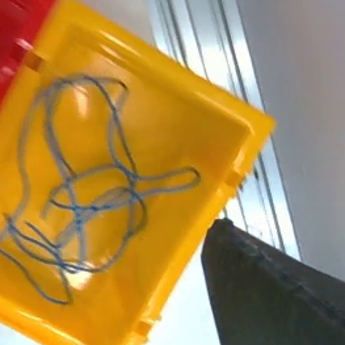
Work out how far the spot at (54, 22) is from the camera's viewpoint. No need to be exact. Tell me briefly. 10 inches or so.
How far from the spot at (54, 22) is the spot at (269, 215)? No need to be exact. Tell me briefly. The distance is about 9 inches.
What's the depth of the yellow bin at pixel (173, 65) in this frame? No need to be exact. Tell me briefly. Roughly 11 inches from the viewpoint.
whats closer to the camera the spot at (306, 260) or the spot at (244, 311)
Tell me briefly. It's the spot at (244, 311).
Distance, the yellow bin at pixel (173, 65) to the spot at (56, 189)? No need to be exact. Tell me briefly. Around 5 inches.
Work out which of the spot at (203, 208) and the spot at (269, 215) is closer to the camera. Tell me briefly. Should be the spot at (203, 208).
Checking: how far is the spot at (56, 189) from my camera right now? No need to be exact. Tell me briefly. Close to 14 inches.
